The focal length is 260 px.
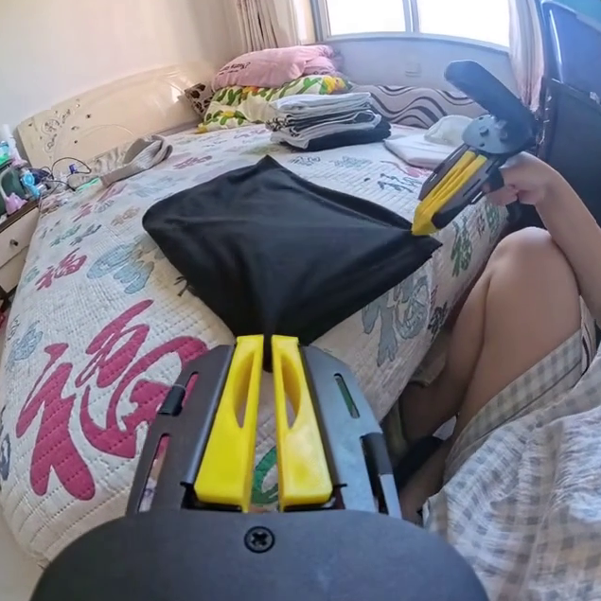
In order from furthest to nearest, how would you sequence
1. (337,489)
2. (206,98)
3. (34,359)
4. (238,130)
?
(206,98) > (238,130) > (34,359) > (337,489)

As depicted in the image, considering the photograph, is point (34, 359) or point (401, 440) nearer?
point (34, 359)

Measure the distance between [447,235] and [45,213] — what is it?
141.3cm

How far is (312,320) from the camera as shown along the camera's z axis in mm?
237

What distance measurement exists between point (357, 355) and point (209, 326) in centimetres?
14.5

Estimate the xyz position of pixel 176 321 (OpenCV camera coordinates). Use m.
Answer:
(-0.115, 0.018, 0.227)

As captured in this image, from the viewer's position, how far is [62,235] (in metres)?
0.514

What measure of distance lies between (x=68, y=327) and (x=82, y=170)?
1.569m

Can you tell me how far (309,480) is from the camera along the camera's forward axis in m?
0.059

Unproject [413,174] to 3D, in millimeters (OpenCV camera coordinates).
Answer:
(241, -268, 508)

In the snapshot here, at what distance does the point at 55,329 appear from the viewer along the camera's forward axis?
0.224 metres

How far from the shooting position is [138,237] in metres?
0.393

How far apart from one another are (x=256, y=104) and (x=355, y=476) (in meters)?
1.800

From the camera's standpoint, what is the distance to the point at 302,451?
67 mm

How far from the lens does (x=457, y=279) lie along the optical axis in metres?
0.462

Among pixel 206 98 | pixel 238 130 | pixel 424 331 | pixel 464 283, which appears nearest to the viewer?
pixel 424 331

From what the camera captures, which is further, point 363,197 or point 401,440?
point 401,440

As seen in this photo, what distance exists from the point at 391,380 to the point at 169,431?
0.301 m

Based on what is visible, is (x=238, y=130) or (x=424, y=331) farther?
(x=238, y=130)

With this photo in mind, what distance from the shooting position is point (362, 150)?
25.32 inches

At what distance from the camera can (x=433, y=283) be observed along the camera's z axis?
38.1 centimetres

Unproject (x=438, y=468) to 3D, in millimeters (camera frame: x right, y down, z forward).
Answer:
(261, 293, 384)

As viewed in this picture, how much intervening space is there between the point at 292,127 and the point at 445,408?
0.755 meters
